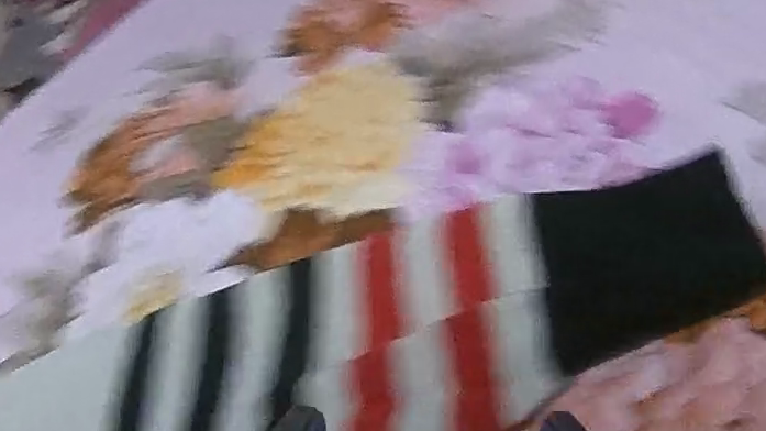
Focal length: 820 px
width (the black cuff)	7.5 cm
